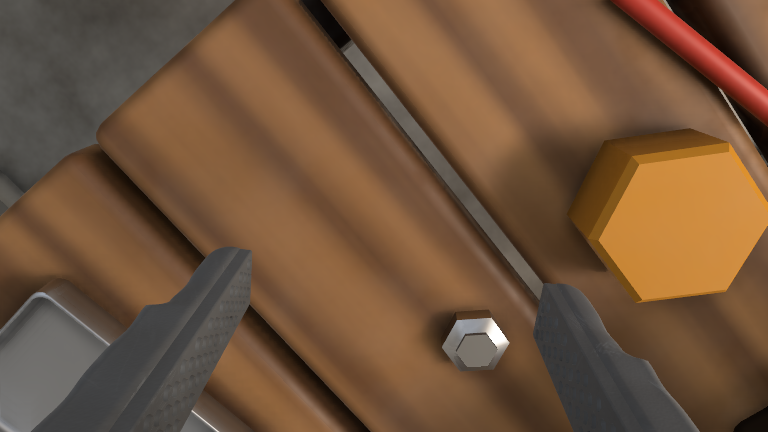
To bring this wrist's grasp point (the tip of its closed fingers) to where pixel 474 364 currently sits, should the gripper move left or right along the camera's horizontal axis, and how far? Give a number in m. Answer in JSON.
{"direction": "right", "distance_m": 0.037}

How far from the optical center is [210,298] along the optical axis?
134 millimetres

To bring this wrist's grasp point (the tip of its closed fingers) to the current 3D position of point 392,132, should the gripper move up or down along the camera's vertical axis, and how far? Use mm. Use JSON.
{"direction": "up", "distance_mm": 56}

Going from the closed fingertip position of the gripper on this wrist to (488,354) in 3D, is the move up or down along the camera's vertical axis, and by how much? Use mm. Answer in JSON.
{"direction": "down", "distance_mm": 39}

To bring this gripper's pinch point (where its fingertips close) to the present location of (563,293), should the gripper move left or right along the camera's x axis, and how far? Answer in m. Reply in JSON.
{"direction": "right", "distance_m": 0.045}

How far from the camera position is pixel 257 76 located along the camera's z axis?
23.6 cm

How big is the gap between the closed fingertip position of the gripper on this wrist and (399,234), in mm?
90

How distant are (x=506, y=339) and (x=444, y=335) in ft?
0.090

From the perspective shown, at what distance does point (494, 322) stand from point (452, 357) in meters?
0.025

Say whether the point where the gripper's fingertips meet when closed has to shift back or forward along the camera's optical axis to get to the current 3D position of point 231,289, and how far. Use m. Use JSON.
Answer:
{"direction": "back", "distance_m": 0.024}

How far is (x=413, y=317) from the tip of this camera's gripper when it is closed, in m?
0.104

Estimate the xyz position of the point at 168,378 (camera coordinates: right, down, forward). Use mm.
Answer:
(-38, 29, 105)

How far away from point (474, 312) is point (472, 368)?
25 millimetres

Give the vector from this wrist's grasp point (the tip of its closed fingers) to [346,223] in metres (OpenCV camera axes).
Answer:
(-0.019, -0.018, 0.088)

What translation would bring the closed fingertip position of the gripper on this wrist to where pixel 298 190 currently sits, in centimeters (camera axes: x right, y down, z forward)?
(-3.9, -3.3, 8.4)

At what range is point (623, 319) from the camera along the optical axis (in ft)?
0.871

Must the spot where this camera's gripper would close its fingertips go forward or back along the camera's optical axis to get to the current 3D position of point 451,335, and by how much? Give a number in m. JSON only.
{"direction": "forward", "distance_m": 0.094}

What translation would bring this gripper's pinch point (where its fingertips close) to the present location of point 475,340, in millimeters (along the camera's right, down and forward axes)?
(37, 32, 89)

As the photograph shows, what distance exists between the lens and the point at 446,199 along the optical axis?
0.831ft

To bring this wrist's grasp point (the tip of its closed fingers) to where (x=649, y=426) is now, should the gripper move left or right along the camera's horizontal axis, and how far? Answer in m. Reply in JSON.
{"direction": "right", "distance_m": 0.044}
